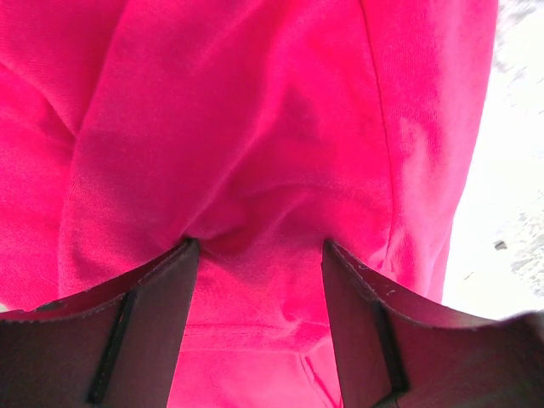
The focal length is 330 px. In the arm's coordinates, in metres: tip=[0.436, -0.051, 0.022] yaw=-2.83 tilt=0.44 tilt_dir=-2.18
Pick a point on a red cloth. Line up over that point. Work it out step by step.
Red cloth: pixel (261, 129)
Spot straight below the gripper: (257, 245)
Error right in the image ≈ 0.005 m
Error up in the image ≈ 0.051 m
Image right, in the arm's axes = (cos(yaw), sin(yaw)) = (cos(-2.83), sin(-2.83)) = (-0.952, -0.307)
Image up, in the arm's axes = (-sin(yaw), cos(yaw)) = (0.307, -0.952)
Move = error right · image right + error up · image up = 0.005 · (-0.952, -0.307) + 0.051 · (0.307, -0.952) = (0.011, -0.050) m
New position = tip + move = (0.436, -0.051) + (0.011, -0.050) = (0.447, -0.101) m
Length of the move = √(0.011² + (-0.050)²) = 0.051 m
Lined up already (within 0.02 m)? 0.051 ≥ 0.02, so no
